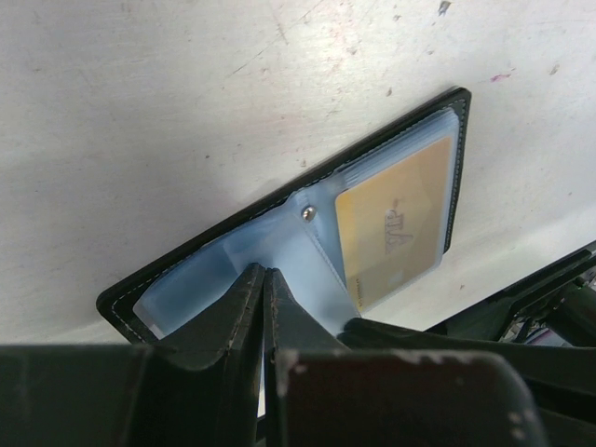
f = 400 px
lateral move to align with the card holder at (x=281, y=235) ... Right 0.6 cm
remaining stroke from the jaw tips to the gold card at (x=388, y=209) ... 2.8 cm
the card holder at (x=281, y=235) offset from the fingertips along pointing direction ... 1.2 cm
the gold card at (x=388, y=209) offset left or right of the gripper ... Right 5.0 cm
